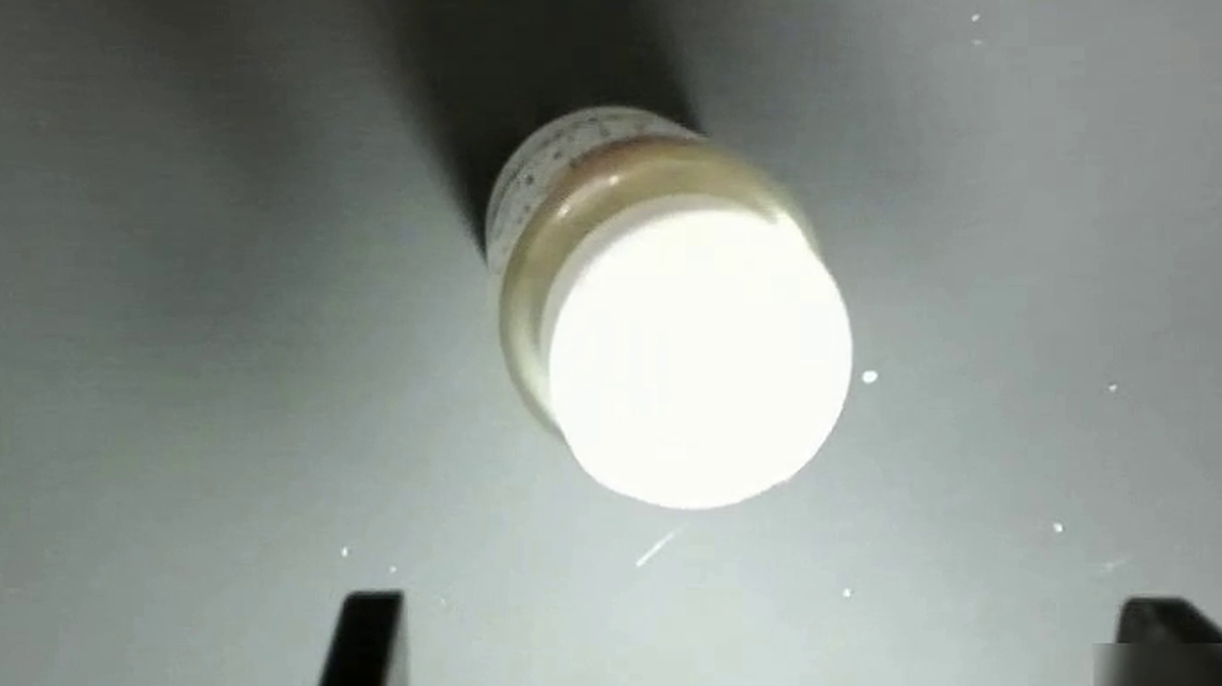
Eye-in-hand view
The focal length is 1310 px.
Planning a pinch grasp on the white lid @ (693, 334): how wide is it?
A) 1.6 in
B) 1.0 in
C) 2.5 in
A
